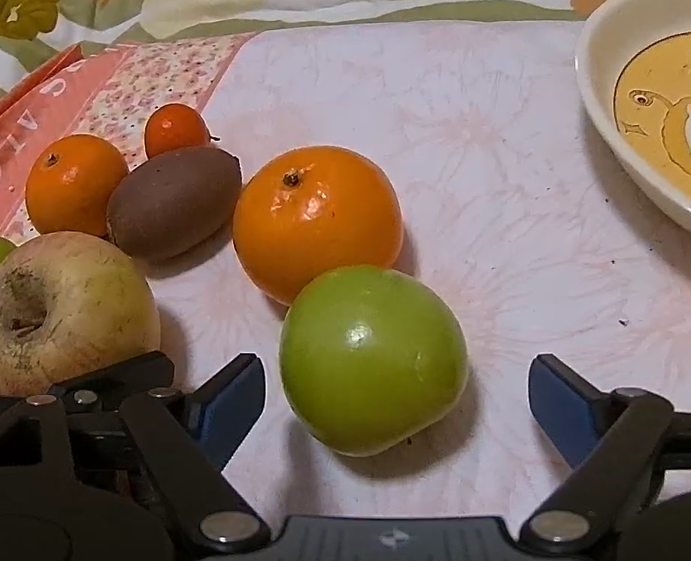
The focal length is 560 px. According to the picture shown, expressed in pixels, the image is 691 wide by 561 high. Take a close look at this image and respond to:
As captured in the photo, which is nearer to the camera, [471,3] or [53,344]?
[53,344]

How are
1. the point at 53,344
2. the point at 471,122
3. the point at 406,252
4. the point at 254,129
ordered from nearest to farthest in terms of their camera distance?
the point at 53,344 < the point at 406,252 < the point at 471,122 < the point at 254,129

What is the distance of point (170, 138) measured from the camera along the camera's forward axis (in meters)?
0.256

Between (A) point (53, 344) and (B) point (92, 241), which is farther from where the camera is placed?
(B) point (92, 241)

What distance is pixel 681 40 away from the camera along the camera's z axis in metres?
0.239

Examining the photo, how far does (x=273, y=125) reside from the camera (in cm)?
28.5

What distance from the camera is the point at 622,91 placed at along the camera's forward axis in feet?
0.752

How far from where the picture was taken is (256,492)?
0.585ft

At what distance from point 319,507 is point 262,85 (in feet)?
0.770

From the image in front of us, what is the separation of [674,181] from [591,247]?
0.048 meters

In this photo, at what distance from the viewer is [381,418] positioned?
14.4cm

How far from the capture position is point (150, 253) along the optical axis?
23.2 centimetres

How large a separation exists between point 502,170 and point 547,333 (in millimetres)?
80

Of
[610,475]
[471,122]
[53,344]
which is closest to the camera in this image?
[610,475]

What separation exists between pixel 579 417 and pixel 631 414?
0.023 meters

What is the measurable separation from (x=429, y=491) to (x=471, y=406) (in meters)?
0.031

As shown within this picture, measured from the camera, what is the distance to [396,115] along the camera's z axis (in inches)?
10.47

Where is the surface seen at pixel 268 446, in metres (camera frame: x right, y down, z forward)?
(-0.027, 0.057, 0.187)

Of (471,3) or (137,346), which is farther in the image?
(471,3)

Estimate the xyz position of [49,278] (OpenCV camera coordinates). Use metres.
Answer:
(-0.102, 0.001, 0.174)

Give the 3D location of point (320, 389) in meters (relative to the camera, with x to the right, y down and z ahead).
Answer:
(-0.007, 0.029, 0.146)

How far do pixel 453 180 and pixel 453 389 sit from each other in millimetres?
112

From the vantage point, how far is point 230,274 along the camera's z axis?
23.5 cm
